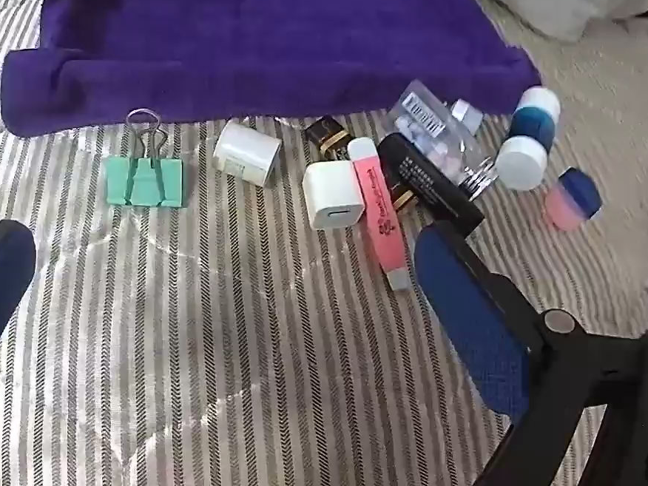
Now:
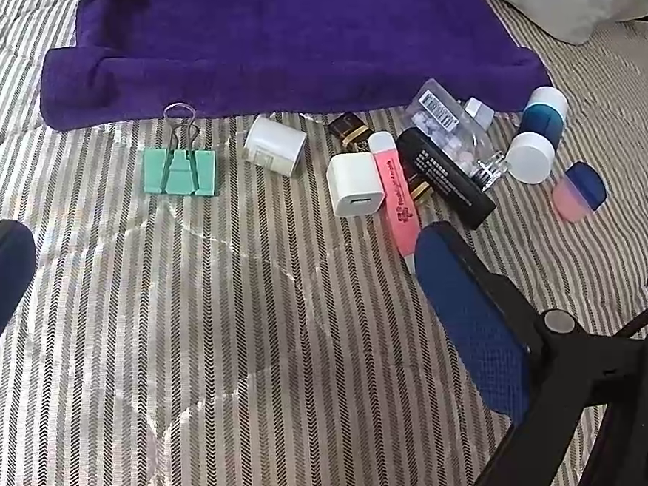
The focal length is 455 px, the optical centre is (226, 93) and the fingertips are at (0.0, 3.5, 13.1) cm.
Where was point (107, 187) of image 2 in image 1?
[70, 198]
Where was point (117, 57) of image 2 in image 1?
[82, 59]
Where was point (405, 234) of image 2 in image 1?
[387, 248]
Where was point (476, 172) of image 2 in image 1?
[463, 180]
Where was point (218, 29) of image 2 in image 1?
[192, 29]
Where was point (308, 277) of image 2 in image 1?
[282, 295]
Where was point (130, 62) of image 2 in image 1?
[96, 64]
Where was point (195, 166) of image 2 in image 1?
[161, 176]
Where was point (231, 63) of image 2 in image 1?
[205, 65]
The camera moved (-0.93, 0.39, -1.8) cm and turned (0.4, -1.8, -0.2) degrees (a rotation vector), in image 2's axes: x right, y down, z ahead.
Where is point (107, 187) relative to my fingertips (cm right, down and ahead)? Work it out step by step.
In image 1: (70, 198)
Lens distortion: too large to triangulate
Estimated depth ≈ 25.7 cm
Right of the camera ≈ -7.0 cm
Down from the camera ≈ 5.5 cm
From the fingertips = (right, down, depth) − fingertips = (-7.0, 5.5, 25.7) − (0.0, 3.5, 13.1) = (-7.0, 2.0, 12.6) cm
Between the fingers? no
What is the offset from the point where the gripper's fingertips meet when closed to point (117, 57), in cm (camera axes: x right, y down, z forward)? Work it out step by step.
In image 1: (82, 59)
Lens distortion: too large to triangulate
Estimated depth ≈ 27.8 cm
Right of the camera ≈ -6.8 cm
Down from the camera ≈ -2.3 cm
From the fingertips = (right, down, depth) − fingertips = (-6.8, -2.3, 27.8) − (0.0, 3.5, 13.1) = (-6.8, -5.8, 14.7) cm
Between the fingers? no
